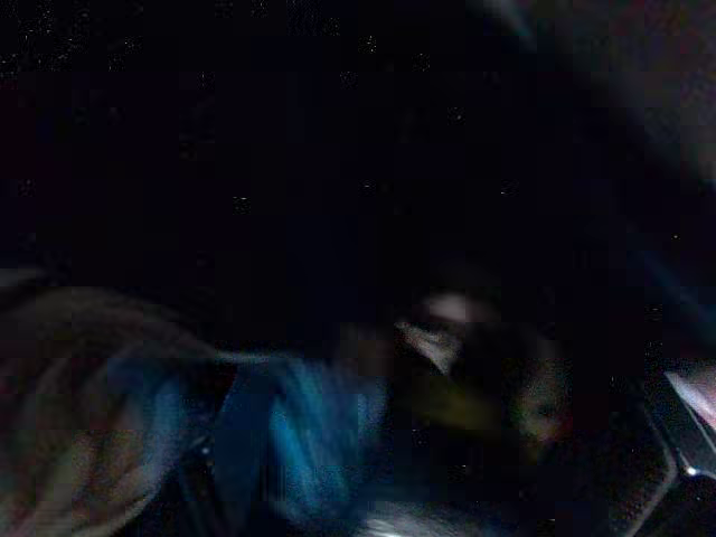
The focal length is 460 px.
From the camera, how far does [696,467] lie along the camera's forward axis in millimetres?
65

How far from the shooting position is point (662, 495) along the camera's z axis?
0.067 meters

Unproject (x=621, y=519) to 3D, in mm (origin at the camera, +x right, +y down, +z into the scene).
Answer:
(44, 43, 76)

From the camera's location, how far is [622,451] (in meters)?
0.074

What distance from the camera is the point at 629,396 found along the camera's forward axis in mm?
75

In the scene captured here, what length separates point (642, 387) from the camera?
73mm

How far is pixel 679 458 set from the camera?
0.065 metres

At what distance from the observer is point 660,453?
0.066m

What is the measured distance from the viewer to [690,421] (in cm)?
6.8

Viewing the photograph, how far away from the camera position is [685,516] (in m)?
0.072
